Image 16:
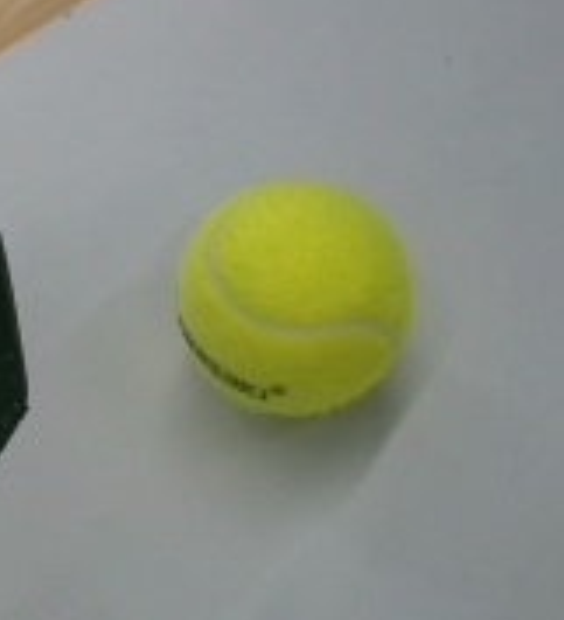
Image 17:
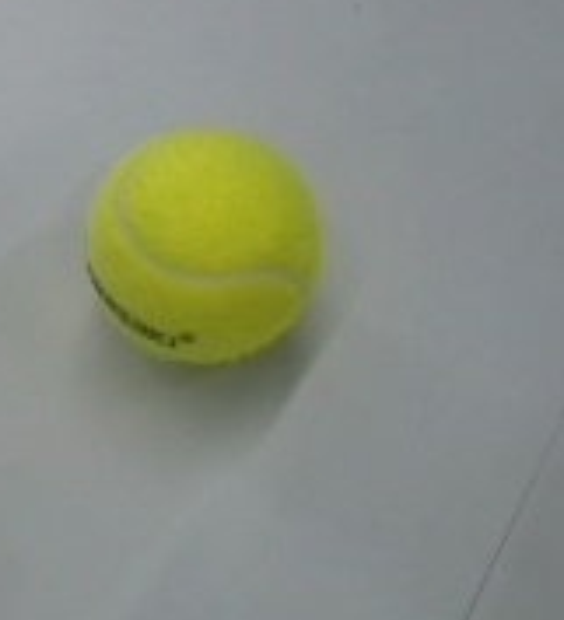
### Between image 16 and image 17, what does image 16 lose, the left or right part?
Right

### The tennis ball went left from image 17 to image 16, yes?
No

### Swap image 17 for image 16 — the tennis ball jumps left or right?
Right

